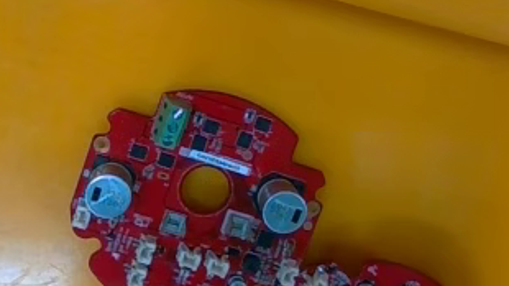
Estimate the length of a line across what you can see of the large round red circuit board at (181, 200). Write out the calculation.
Actual size ≈ 9.2 cm
Endpoints: (82, 168), (308, 243)
Apparent size = √((308 − 82)² + (243 − 168)²) = 238 px
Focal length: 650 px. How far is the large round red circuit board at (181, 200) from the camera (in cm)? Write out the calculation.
Distance from the camera = focal length × actual size / apparent size = 650 × 9.2 / 238 = 25.1 cm
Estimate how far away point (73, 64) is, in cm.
23.6
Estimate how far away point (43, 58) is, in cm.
23.5
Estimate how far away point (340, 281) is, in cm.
25.2
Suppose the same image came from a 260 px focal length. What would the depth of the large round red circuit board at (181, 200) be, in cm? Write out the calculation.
Distance from the camera = focal length × actual size / apparent size = 260 × 9.2 / 238 = 10.1 cm
